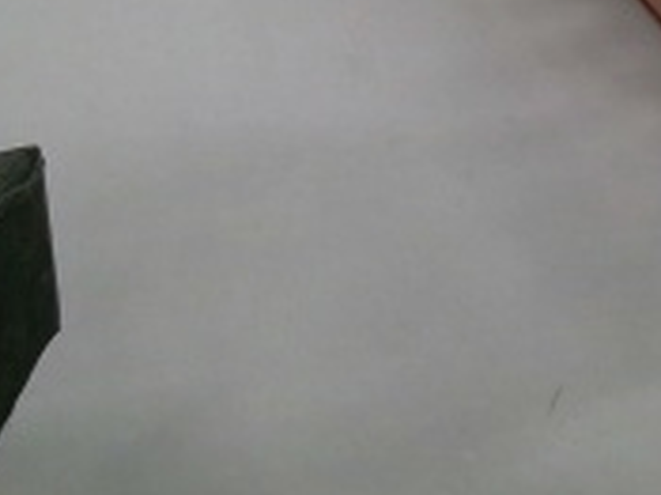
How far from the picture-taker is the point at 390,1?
0.198 metres

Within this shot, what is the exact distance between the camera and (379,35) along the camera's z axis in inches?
7.49

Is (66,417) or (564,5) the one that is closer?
(66,417)

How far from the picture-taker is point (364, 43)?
0.617 ft

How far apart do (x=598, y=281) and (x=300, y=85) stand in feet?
0.246

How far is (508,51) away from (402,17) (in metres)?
0.027

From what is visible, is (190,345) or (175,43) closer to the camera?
(190,345)

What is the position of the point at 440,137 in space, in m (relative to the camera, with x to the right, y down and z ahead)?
(0.023, -0.023, 0.172)

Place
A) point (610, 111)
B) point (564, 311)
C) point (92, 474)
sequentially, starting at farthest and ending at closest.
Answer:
point (610, 111)
point (564, 311)
point (92, 474)

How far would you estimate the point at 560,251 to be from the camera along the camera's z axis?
157 mm

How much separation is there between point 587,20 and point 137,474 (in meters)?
0.146

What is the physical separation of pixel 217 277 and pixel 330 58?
6.3 centimetres

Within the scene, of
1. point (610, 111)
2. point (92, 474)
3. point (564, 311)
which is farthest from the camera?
point (610, 111)

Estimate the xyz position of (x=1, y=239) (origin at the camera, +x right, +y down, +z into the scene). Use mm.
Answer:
(-34, -1, 85)

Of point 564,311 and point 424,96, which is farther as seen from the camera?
point 424,96

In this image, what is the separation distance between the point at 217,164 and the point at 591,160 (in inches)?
3.06

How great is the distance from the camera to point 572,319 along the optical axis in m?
0.149

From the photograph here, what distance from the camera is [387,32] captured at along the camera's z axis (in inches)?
7.52

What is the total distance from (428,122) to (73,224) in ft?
0.248

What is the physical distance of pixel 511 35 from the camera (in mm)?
193

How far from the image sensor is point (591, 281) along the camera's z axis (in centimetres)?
15.4

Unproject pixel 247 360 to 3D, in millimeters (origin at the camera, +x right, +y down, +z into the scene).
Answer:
(-14, 19, 141)

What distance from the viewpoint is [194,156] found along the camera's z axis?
6.52 inches
